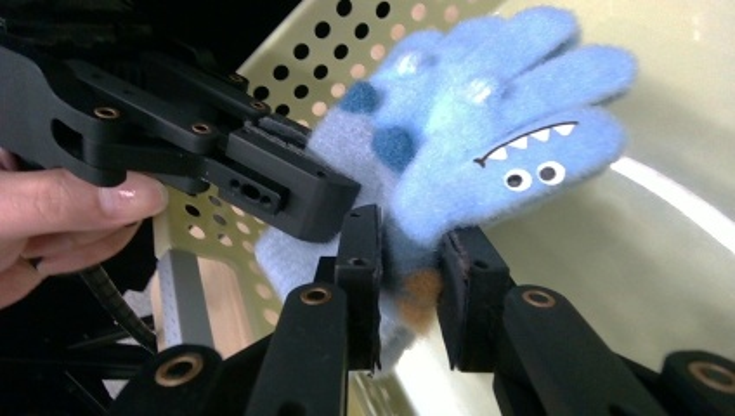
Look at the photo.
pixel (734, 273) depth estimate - 0.124 m.
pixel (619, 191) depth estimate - 0.151 m.
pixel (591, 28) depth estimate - 0.185 m.
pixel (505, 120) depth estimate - 0.089 m.
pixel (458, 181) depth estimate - 0.087 m.
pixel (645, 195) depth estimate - 0.146 m.
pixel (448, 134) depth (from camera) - 0.092 m.
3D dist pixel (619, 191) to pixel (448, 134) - 0.102 m.
